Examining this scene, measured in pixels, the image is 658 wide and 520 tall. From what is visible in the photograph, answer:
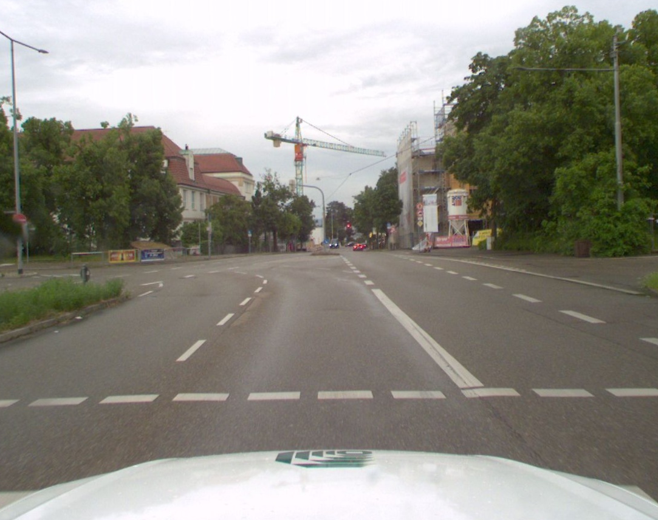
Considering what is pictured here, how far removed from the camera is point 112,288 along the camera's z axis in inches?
596

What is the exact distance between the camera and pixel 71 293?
1254 cm

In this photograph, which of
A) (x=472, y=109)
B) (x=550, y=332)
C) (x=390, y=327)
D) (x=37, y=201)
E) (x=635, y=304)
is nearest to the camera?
(x=550, y=332)

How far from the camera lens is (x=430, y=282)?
18.0 m

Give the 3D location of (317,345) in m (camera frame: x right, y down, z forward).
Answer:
(-0.17, 1.15, 8.21)

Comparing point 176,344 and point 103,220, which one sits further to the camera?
point 103,220

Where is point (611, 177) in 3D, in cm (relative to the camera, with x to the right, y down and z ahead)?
(1417, -415, 2979)

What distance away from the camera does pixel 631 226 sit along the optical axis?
28.8 metres

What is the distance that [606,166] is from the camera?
29.9 m

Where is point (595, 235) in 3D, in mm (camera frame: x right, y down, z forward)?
(13147, -1228, 29491)

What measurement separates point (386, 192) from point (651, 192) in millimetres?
37749

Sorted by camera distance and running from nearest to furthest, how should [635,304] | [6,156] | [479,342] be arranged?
[479,342]
[635,304]
[6,156]

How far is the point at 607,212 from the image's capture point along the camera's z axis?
97.9 ft

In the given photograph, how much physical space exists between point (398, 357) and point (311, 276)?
14779 mm

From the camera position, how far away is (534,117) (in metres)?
32.2

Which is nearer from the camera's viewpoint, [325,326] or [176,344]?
[176,344]

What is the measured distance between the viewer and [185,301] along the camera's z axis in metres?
14.7

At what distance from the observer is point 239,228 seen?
7773 cm

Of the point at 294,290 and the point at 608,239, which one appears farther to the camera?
the point at 608,239

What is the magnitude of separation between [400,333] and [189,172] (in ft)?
240

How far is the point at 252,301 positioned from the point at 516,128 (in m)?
24.1

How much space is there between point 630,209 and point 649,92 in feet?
26.5

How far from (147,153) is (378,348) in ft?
168
